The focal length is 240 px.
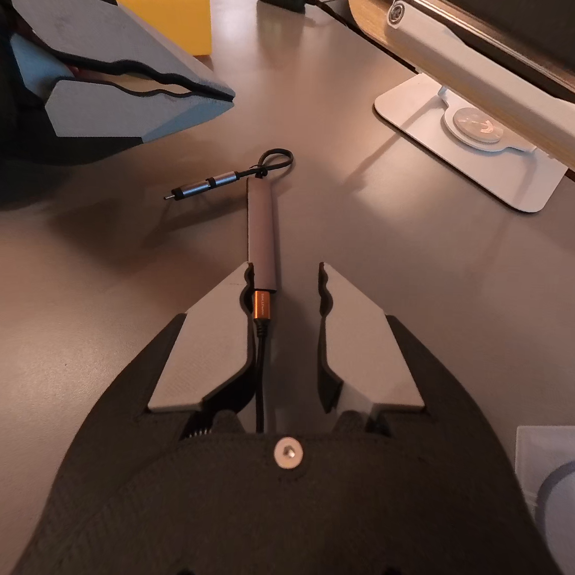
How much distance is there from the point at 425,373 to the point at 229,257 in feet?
0.504

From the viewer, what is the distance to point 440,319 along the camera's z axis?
0.191m

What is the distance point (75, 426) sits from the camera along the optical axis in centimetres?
13.3

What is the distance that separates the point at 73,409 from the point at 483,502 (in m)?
0.183

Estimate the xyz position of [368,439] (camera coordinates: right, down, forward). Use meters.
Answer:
(0.017, 0.033, 0.052)

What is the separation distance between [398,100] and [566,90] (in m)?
0.181

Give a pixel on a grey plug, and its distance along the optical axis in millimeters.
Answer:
[193, 188], 183 millimeters

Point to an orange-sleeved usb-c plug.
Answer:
[262, 306]

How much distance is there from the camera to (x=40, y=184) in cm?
19.1

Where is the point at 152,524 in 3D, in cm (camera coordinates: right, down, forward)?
(-2.3, 4.0, 4.1)

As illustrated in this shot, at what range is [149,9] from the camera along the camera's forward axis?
23.8 centimetres

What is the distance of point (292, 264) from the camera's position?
7.63 inches

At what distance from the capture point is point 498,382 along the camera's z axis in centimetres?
17.6

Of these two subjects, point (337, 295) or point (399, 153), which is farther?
point (399, 153)

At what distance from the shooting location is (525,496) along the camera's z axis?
144mm

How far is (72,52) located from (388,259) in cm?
23.2

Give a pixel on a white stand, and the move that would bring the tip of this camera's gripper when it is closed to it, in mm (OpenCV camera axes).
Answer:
(466, 149), offset (211, -148, 131)

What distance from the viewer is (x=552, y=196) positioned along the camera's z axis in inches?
10.85

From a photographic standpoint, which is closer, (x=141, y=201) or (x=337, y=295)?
(x=337, y=295)

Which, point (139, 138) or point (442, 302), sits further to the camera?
point (442, 302)

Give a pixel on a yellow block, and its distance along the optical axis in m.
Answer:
(174,25), 0.255 m

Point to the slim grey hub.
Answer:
(262, 236)
